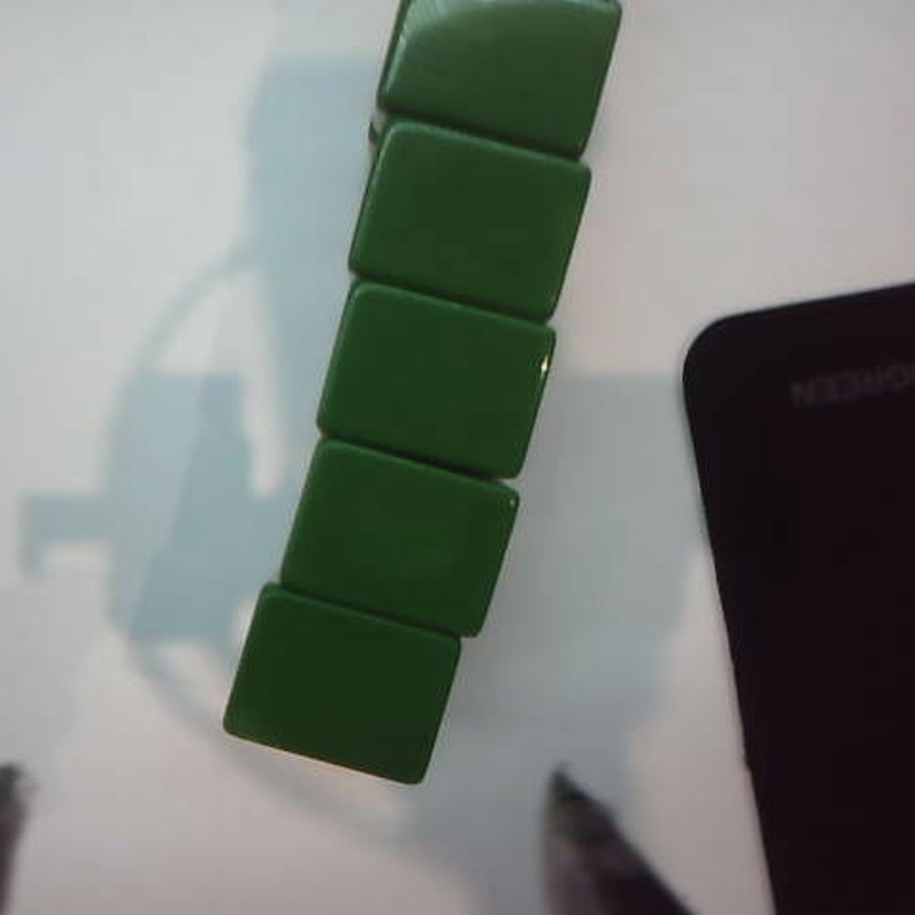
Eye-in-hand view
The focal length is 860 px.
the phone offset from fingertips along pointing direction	5.2 inches
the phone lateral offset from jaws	right: 4.8 inches
